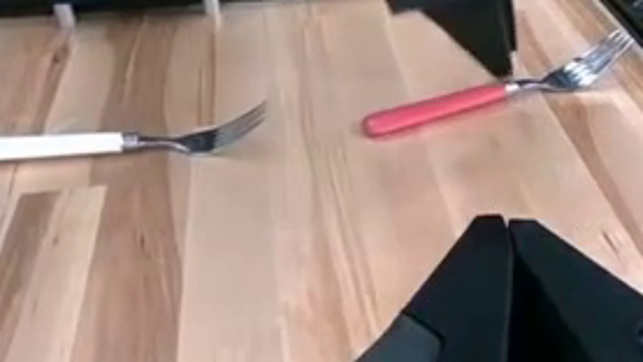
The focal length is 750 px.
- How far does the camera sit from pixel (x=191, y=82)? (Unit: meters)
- Approximately 0.515 meters.
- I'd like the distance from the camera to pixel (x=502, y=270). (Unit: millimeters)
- Its depth is about 84 millimeters.
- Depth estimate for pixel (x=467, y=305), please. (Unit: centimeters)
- The camera is 7.6 centimeters from pixel (x=467, y=305).
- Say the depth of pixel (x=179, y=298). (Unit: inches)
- Pixel (x=179, y=298) sits about 14.4 inches away.
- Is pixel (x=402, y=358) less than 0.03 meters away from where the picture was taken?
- No
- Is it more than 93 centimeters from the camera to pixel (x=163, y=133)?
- No
